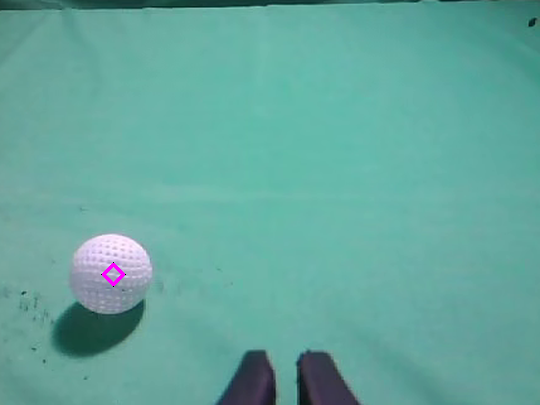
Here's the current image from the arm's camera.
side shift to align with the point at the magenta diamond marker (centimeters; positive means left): +7.6
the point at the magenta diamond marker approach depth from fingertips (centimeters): 15.7
